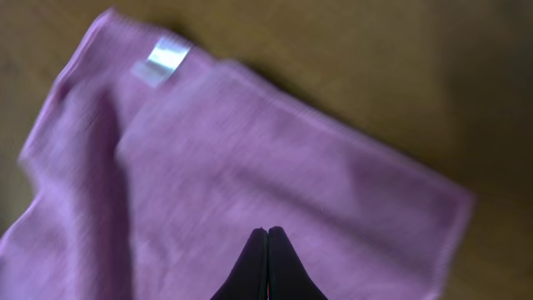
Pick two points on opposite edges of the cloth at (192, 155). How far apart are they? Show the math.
Physical span ≈ 28.3 cm
Endpoints: (21, 155), (401, 155)
Span in the image = 401 − 21 = 380 px
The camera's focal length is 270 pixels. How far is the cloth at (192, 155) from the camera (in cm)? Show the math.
Distance = focal length × physical span ÷ span in the image = 270 × 28.3 ÷ 380 = 20.1 cm
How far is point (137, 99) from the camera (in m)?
0.203
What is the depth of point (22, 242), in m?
0.202
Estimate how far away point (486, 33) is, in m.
0.184
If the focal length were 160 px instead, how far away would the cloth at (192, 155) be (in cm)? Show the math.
Distance = focal length × physical span ÷ span in the image = 160 × 28.3 ÷ 380 = 11.9 cm
